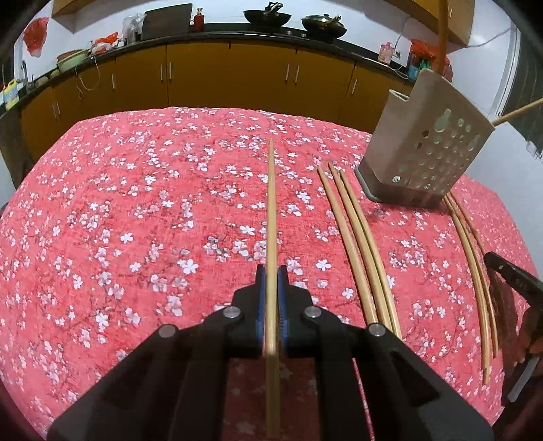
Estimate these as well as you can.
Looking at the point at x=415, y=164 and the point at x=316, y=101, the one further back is the point at x=316, y=101.
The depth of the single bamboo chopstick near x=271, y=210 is 15cm.
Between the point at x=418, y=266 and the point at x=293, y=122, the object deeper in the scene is the point at x=293, y=122.
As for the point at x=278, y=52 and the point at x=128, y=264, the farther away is the point at x=278, y=52.
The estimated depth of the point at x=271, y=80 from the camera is 103cm.
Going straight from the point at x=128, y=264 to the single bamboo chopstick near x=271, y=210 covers 11cm.
